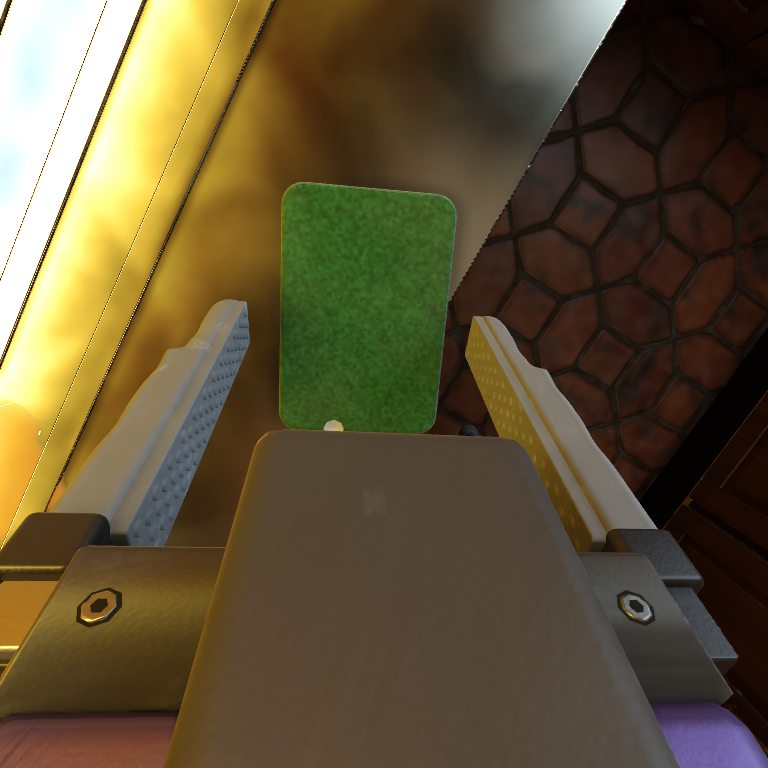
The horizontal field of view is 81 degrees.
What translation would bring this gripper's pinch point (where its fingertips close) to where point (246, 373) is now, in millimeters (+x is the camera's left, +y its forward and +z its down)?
(55, 41, 15)

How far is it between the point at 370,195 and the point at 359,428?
0.090m

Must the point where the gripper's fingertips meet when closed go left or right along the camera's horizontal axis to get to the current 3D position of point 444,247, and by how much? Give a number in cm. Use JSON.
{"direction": "right", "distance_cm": 3.1}

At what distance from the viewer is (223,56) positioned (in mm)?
174

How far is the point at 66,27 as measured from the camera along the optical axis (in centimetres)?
16.8

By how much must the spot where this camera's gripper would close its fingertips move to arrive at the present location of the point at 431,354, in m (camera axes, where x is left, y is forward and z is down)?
(-0.028, 0.014, 0.008)

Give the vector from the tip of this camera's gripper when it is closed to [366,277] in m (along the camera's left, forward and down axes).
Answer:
(-0.002, 0.004, -0.020)

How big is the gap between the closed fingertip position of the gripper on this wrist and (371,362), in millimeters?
17

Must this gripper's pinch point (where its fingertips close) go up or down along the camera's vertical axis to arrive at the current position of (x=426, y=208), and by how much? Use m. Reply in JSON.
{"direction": "up", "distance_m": 0.045}

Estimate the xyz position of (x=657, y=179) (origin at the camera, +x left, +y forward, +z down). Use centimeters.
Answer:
(-70.7, 116.7, -52.8)

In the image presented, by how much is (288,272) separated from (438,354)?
2.60 inches

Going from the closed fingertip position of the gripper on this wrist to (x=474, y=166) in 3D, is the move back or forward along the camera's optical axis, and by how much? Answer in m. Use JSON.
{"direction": "forward", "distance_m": 0.027}

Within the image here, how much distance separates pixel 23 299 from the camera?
189 millimetres

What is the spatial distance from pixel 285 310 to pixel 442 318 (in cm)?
6.1

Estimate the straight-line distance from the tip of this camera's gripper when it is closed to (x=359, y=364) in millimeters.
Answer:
18

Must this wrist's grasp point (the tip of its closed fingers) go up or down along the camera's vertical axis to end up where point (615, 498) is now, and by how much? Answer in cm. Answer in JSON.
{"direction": "down", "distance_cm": 4.3}

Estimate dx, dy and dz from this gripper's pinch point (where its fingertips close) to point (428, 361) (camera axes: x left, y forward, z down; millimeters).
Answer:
(-26, 15, 11)

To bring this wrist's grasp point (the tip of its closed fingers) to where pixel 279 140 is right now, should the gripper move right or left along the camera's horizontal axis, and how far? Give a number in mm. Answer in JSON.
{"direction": "left", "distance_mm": 34}

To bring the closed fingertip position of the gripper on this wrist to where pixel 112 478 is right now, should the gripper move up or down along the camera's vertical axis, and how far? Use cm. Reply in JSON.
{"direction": "down", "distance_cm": 3.8}

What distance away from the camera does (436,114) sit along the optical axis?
18.8 cm
